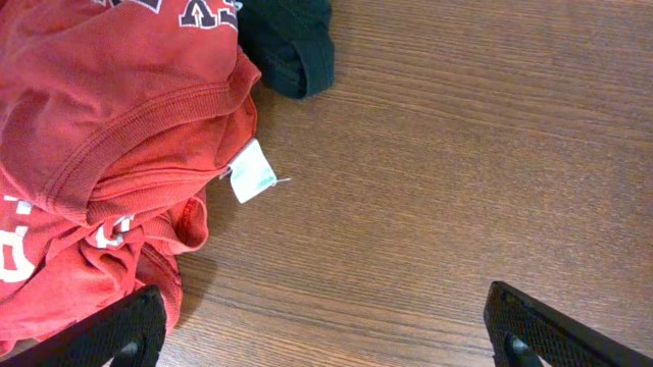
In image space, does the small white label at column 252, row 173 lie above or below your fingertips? above
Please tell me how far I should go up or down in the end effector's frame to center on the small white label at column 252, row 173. down: 2.8 cm
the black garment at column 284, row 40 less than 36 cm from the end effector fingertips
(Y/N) Y
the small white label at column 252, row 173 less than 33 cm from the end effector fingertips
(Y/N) Y
